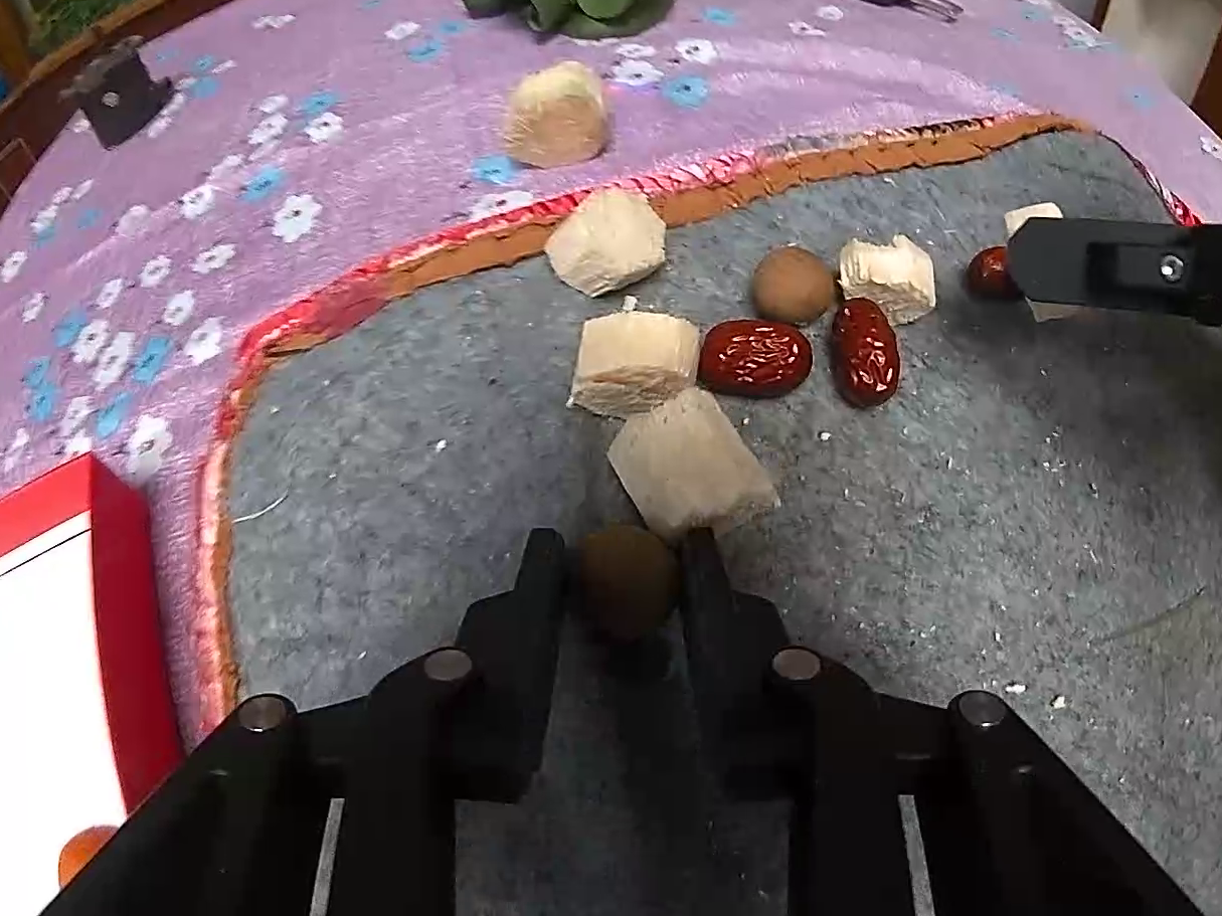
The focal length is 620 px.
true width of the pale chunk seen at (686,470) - 2.6 cm
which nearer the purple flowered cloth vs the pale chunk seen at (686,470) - the pale chunk
